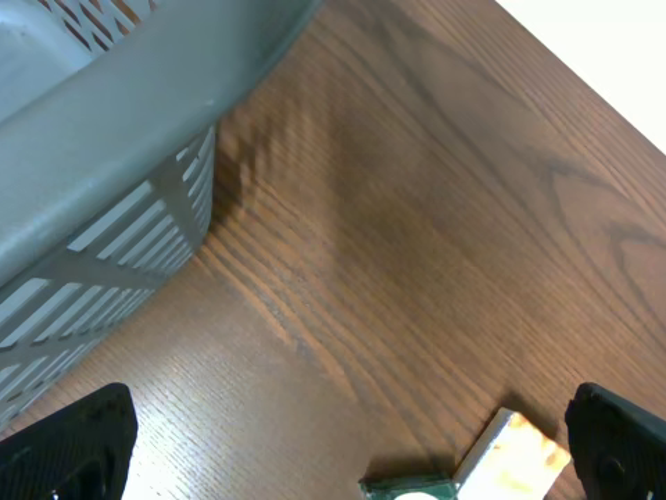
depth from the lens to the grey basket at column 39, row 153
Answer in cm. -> about 8.0 centimetres
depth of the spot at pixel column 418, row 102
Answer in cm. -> about 37.7 centimetres
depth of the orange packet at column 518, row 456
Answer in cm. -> about 31.0 centimetres
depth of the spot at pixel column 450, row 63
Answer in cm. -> about 38.8 centimetres
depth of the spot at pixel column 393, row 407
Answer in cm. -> about 33.1 centimetres
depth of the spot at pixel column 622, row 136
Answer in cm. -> about 40.1 centimetres
